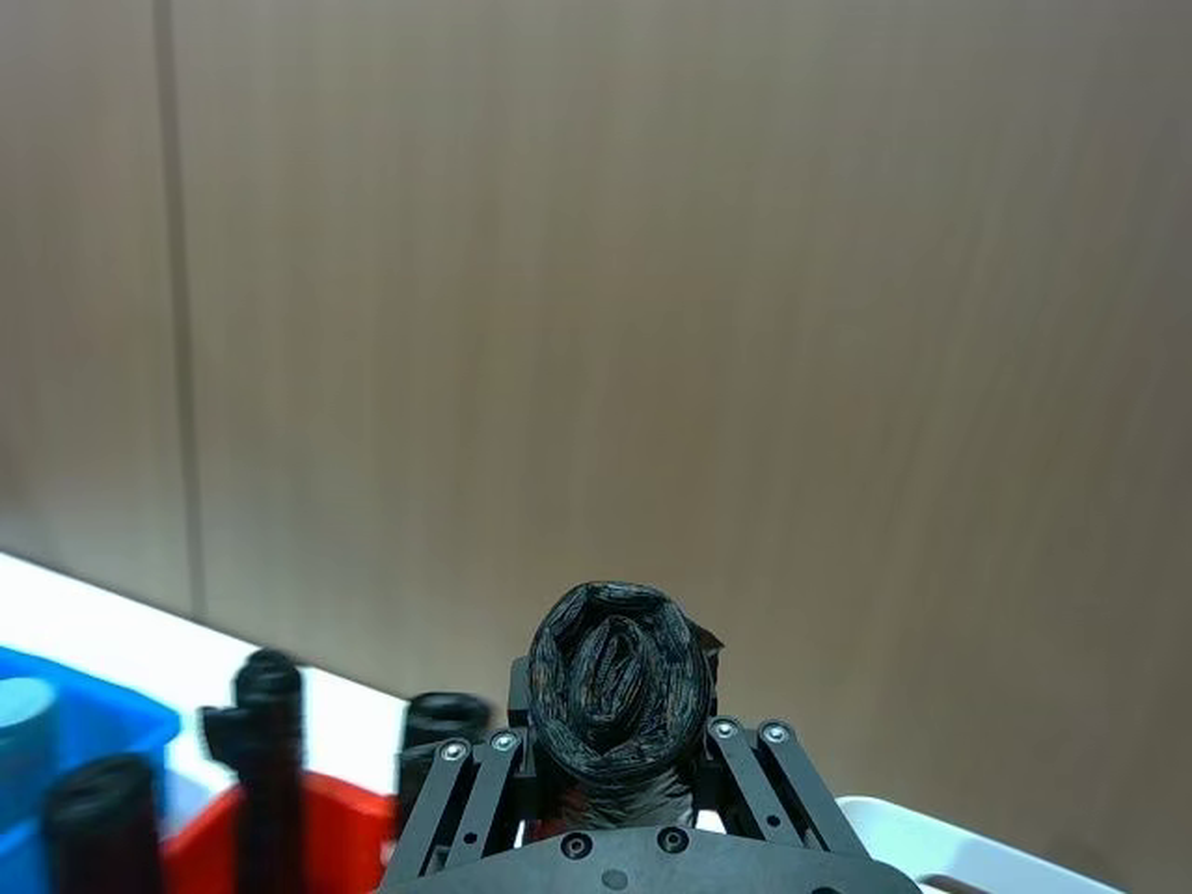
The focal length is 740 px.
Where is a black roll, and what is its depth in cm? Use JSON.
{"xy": [623, 671], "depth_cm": 13.6}
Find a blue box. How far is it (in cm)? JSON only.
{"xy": [105, 717], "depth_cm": 46.3}
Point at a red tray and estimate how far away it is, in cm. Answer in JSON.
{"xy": [349, 820], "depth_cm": 41.4}
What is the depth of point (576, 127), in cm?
43.5
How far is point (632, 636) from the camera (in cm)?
14.1
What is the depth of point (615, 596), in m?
0.144
